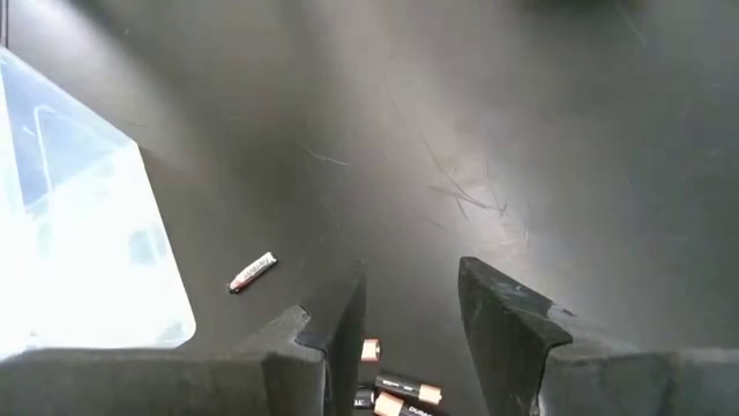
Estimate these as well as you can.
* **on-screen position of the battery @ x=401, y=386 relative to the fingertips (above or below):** Below
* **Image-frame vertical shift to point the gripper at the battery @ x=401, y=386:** Down
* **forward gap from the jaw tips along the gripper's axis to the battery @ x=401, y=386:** 10 centimetres
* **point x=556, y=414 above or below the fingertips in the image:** Below
